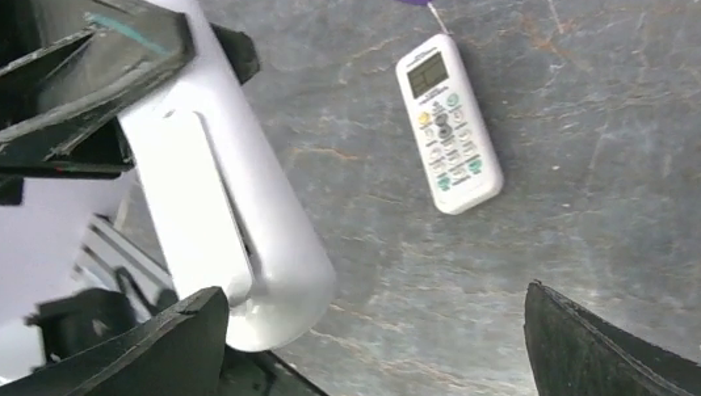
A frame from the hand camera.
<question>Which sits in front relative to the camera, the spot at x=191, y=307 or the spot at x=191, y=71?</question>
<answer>the spot at x=191, y=307</answer>
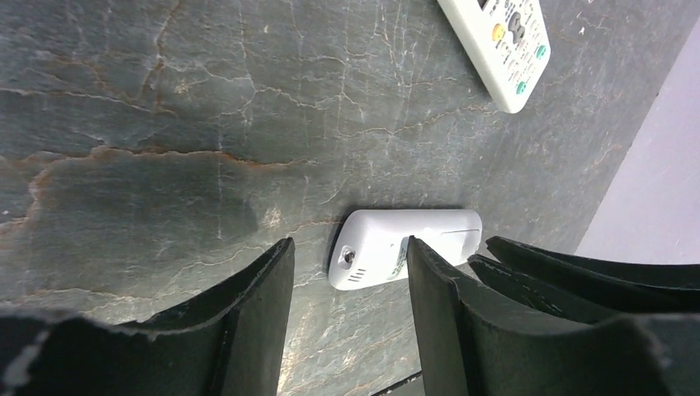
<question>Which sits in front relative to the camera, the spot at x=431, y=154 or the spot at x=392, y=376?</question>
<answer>the spot at x=431, y=154</answer>
